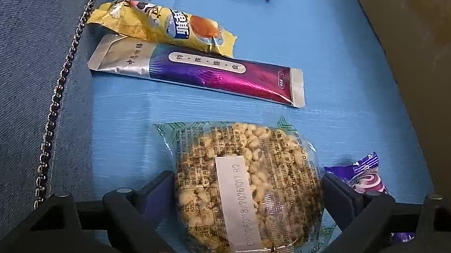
The silver-purple packet at pixel x=201, y=71 — how wide is it in reality? Use meters. Leave out the unit. Answer: 0.025
Estimate the camera's range to the blue cloth. Use meters. Leave out the unit. Answer: 0.268
